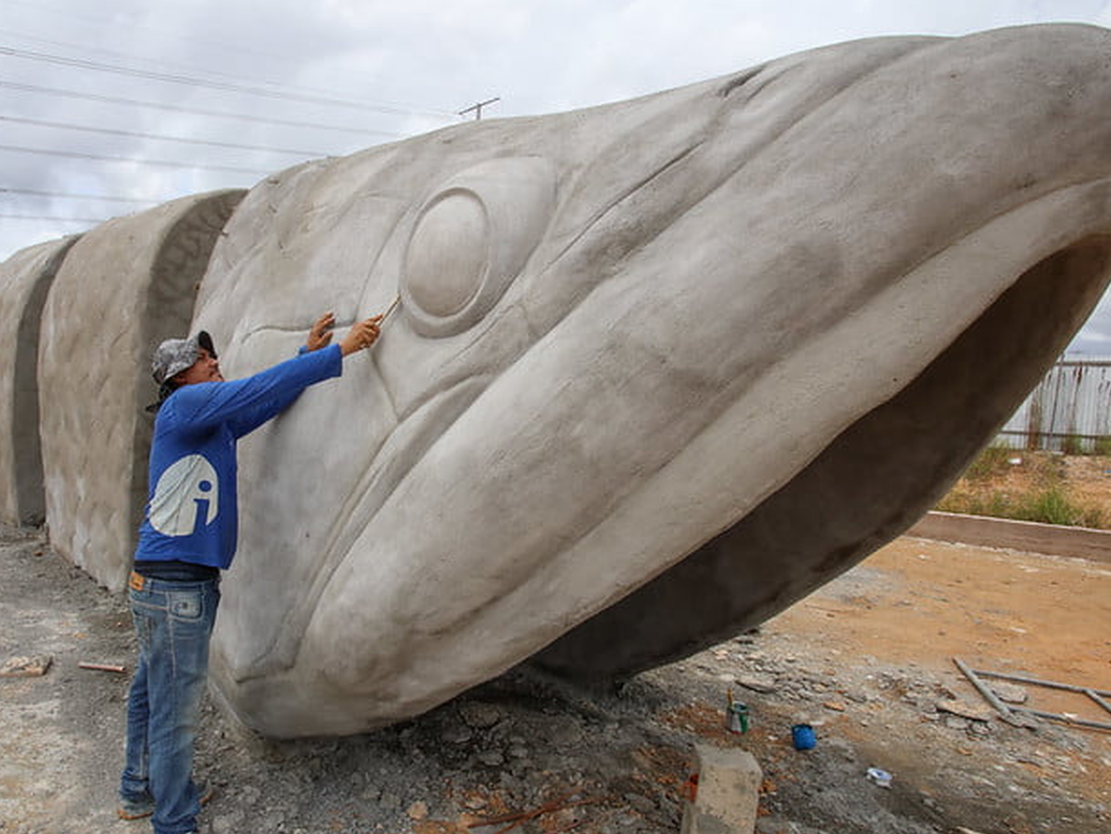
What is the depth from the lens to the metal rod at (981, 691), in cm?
406.2
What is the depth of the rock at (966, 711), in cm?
388.1
